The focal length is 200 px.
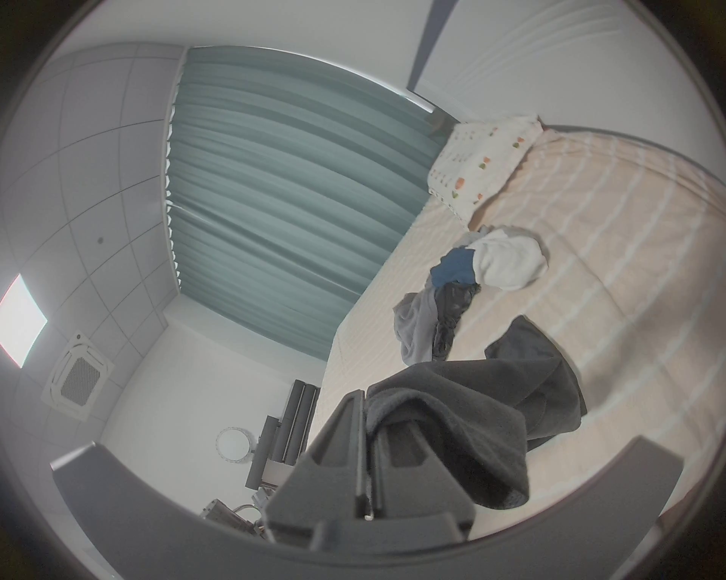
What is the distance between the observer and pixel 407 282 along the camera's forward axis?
3.026ft

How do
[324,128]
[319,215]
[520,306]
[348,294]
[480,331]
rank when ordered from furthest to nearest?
1. [348,294]
2. [319,215]
3. [324,128]
4. [480,331]
5. [520,306]

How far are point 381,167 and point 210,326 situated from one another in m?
3.17

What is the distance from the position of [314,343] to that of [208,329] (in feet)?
5.60

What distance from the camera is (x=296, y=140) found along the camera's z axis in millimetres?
1213

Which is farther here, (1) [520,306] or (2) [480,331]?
(2) [480,331]

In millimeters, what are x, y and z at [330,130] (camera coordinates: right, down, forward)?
(-232, -1158, 1162)

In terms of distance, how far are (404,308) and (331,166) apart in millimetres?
1317

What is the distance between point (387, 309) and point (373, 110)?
1349mm

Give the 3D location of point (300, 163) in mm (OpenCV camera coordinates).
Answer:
(-488, -994, 1330)

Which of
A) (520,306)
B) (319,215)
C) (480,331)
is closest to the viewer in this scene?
(520,306)

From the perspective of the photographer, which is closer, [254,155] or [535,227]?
[535,227]

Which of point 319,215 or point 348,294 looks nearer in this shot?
point 319,215

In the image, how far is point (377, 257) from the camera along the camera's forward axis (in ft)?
5.90

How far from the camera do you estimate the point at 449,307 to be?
48.5 cm

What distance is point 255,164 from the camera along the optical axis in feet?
4.38

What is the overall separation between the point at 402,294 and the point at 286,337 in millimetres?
2440

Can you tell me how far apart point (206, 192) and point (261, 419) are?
9.824 ft

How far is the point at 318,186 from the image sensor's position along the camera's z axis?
143.8 centimetres

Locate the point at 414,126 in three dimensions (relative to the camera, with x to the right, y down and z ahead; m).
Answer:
(0.364, -1.150, 1.099)

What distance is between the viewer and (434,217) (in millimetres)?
930

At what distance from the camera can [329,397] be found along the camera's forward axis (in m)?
1.22

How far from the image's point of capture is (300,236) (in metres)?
1.75
